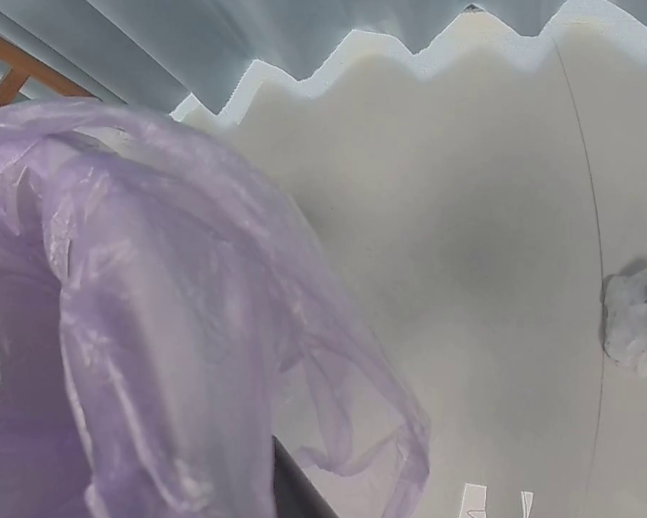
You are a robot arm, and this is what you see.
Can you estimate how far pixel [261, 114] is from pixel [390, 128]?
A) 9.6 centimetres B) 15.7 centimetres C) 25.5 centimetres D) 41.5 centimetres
C) 25.5 centimetres
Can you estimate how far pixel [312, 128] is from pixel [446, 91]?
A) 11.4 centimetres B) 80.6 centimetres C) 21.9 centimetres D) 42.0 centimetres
C) 21.9 centimetres
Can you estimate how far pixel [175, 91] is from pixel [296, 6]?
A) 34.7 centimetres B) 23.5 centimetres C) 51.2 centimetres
A) 34.7 centimetres
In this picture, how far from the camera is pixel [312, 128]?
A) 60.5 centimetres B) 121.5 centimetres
A) 60.5 centimetres
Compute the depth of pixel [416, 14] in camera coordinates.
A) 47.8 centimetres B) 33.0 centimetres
A) 47.8 centimetres
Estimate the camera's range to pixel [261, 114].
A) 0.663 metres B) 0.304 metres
A) 0.663 metres
